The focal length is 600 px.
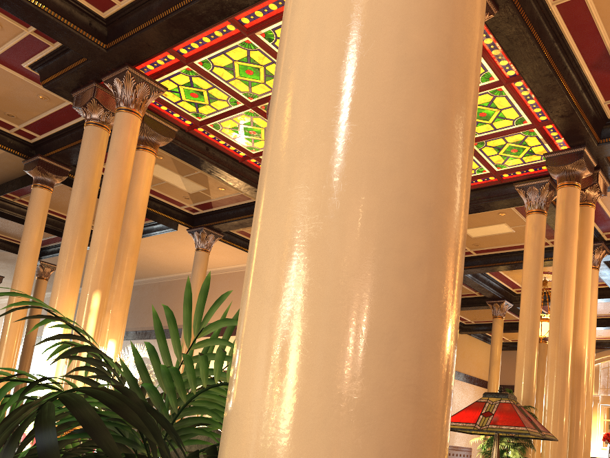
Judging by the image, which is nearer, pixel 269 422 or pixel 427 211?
pixel 269 422

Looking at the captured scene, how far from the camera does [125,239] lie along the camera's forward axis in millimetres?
9784

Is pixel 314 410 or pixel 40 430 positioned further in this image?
pixel 40 430

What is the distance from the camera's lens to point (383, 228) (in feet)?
2.71

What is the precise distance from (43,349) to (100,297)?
1198 mm

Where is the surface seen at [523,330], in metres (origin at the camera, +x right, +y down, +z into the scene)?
(3.72, 1.69, 9.75)

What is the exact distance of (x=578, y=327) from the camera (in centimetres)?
917

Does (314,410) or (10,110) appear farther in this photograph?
(10,110)

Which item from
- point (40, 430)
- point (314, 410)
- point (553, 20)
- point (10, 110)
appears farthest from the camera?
point (10, 110)

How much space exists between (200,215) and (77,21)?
704 cm

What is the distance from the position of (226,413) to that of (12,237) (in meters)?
20.5

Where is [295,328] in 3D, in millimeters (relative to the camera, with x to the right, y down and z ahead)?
(-13, 133, 797)

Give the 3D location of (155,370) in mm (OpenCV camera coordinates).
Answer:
(-336, 321, 1360)

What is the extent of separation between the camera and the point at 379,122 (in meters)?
0.88

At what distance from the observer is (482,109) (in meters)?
9.29

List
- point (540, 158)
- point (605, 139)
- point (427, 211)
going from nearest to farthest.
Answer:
1. point (427, 211)
2. point (605, 139)
3. point (540, 158)

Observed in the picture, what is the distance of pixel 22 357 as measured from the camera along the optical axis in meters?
19.7

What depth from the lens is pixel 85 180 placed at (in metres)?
9.43

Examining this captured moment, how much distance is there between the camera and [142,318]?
22.4 meters

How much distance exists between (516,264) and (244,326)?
1501 cm

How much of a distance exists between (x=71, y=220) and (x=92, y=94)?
74.1 inches

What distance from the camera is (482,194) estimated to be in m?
11.7

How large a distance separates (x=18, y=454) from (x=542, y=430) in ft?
4.93
